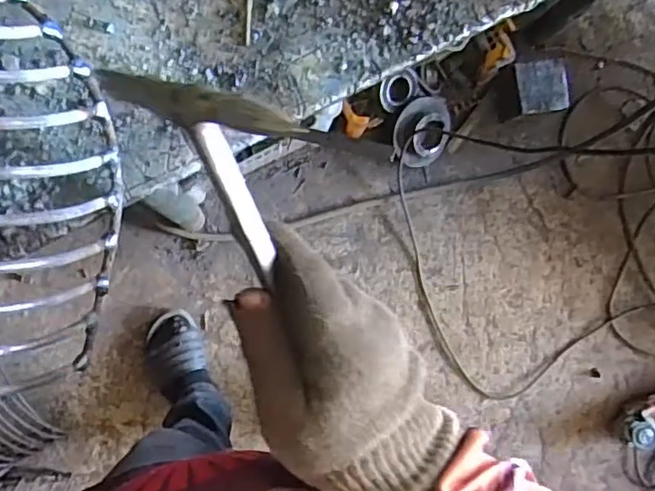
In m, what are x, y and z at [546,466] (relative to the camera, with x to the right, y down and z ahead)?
(0.447, 0.451, 1.293)

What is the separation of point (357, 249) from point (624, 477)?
73.9 centimetres

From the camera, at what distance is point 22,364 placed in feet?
3.827

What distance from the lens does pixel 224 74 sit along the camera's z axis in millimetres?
341

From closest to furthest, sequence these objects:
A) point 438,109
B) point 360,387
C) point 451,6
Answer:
point 360,387 < point 451,6 < point 438,109

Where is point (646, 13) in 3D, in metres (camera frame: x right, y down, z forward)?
(0.655, -0.476, 1.289)

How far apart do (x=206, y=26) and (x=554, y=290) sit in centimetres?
110.2

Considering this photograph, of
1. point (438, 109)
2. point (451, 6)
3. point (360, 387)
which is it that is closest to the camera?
point (360, 387)

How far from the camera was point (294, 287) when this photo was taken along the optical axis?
0.903ft

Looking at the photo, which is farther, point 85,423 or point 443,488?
point 85,423

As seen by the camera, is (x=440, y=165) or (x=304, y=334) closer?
(x=304, y=334)

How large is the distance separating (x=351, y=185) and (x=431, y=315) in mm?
308

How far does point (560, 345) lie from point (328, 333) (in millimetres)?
1137

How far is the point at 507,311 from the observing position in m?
1.283

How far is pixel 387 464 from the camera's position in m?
0.289

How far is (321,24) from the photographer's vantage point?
351 millimetres

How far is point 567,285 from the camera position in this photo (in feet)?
4.218

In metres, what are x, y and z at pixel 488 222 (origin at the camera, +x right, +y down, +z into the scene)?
(0.329, -0.048, 1.279)

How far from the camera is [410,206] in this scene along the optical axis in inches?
49.41

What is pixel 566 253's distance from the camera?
4.210ft

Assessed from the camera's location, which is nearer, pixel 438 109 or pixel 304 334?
pixel 304 334

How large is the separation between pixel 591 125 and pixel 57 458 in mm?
1228

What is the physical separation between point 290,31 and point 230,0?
38 millimetres
